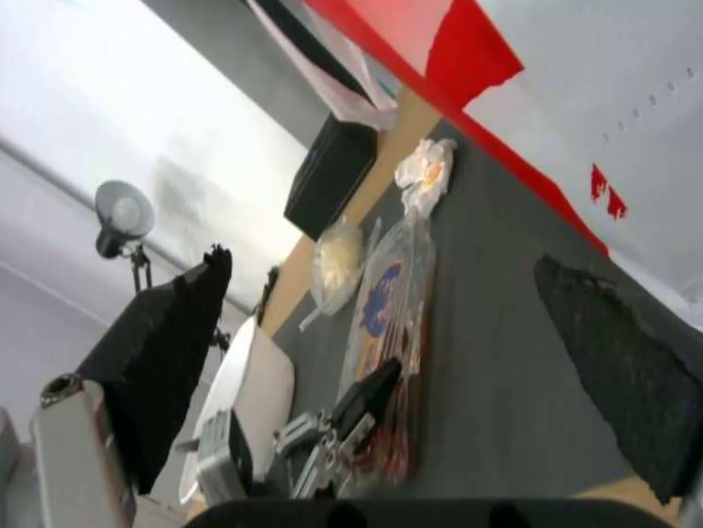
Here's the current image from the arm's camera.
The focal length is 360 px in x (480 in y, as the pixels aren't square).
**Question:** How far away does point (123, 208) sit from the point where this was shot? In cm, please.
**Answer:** Roughly 85.5cm.

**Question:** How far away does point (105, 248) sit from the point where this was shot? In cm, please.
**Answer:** Roughly 87.4cm.

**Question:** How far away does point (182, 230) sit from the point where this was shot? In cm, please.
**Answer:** Roughly 110.2cm.

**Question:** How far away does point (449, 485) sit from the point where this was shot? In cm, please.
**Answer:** Roughly 25.5cm.

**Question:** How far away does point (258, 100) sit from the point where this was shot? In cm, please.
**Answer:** Roughly 84.9cm.

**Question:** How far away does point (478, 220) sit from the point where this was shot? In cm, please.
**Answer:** Roughly 34.5cm.

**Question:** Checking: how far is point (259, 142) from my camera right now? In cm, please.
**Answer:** Roughly 88.9cm.

